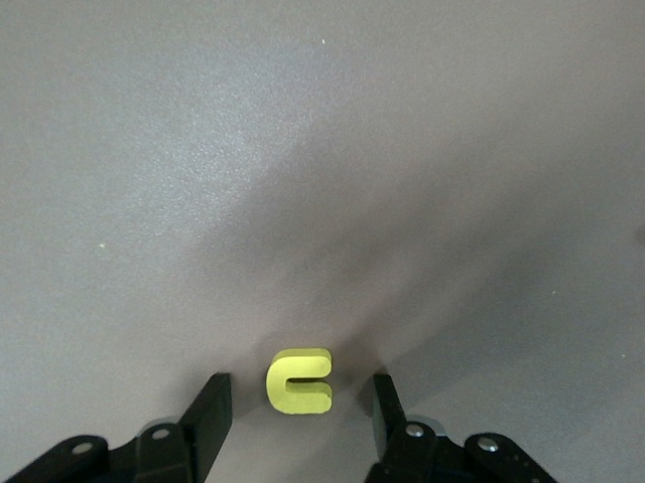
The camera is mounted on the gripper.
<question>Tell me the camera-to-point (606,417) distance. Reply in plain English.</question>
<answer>0.155 m from the camera.</answer>
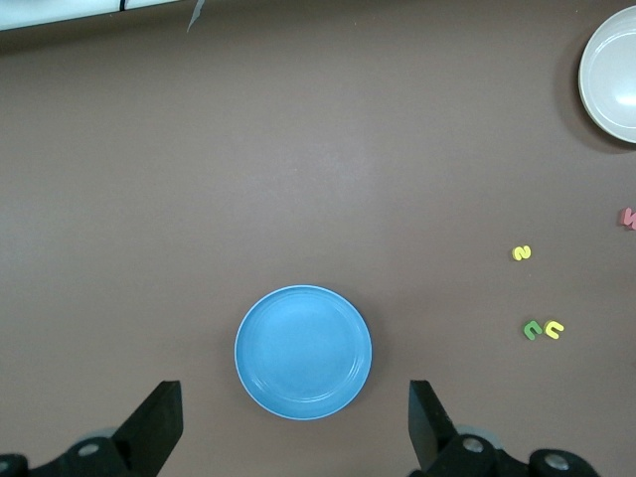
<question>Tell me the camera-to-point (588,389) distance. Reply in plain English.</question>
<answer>0.581 m from the camera.</answer>
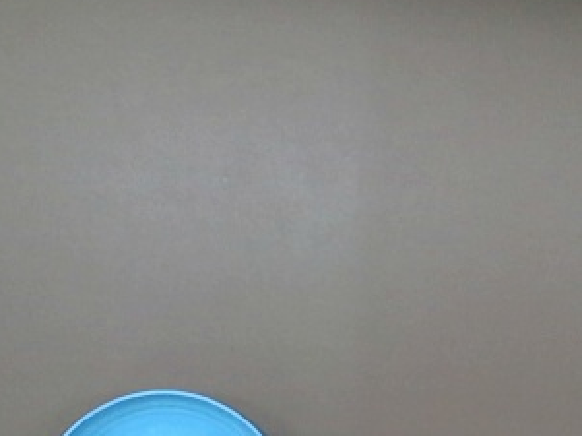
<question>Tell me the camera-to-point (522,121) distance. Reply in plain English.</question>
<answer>0.627 m from the camera.</answer>
